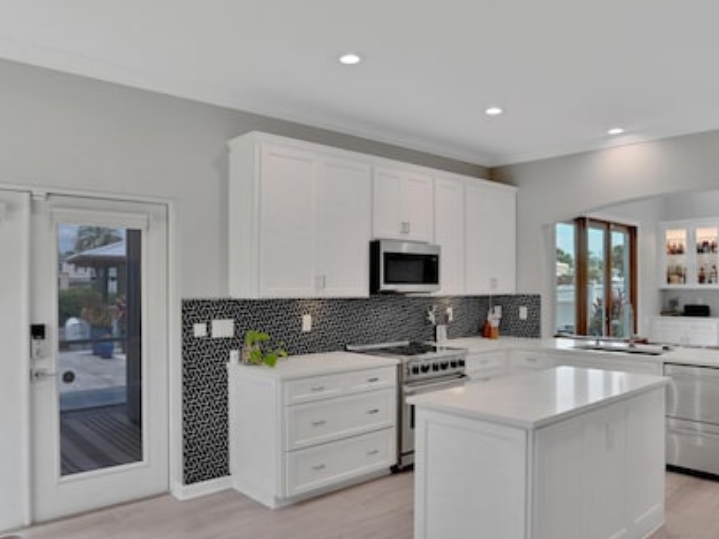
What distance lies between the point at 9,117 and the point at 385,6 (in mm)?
2110

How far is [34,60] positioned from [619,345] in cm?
489

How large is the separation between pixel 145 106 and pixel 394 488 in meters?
3.02

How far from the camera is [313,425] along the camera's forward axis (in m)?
3.76

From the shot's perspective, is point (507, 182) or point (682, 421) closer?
point (682, 421)

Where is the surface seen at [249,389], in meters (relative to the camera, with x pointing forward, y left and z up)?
(3.85, 0.74, -0.80)

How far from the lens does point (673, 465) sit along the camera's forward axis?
4474mm

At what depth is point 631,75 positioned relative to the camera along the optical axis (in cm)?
369

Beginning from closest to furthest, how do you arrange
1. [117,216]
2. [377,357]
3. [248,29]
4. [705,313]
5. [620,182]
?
[248,29]
[117,216]
[377,357]
[620,182]
[705,313]

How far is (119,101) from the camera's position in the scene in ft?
11.7

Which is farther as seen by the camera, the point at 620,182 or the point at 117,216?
the point at 620,182

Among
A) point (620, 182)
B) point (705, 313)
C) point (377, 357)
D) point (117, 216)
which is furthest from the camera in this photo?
point (705, 313)

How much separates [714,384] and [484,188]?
252cm

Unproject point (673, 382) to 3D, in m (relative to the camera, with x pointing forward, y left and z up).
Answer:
(4.46, -2.35, -0.85)

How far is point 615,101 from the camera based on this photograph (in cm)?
421

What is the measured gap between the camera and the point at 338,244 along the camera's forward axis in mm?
4333

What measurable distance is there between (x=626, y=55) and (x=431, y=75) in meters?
1.09

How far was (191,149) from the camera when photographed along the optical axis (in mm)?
3884

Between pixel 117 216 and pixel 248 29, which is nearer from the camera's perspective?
pixel 248 29

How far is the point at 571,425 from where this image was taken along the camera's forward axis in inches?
103

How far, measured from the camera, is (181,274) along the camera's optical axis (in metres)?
3.80

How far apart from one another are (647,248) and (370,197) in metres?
5.27

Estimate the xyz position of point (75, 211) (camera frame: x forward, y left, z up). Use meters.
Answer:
(3.45, 1.71, 0.35)
